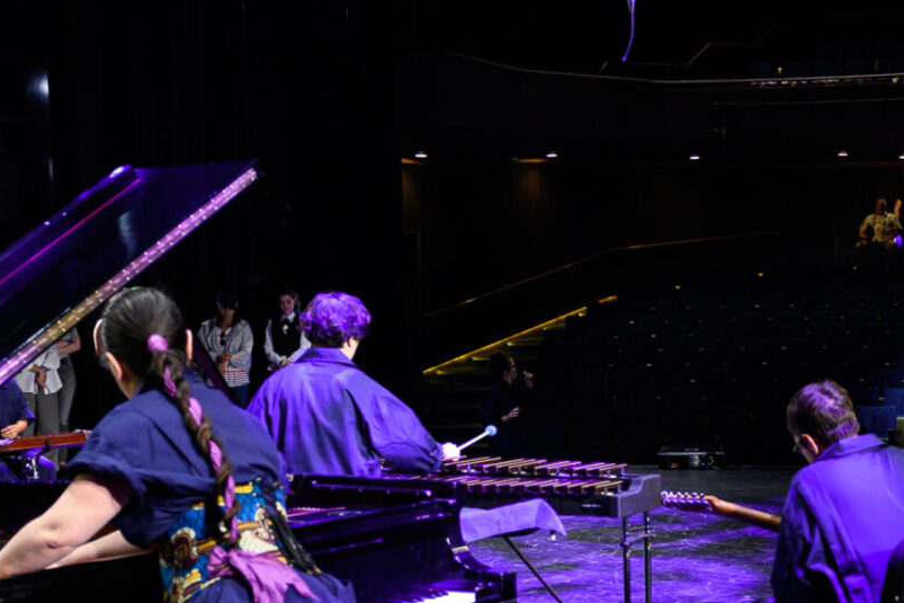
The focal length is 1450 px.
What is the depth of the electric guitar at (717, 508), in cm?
385.9
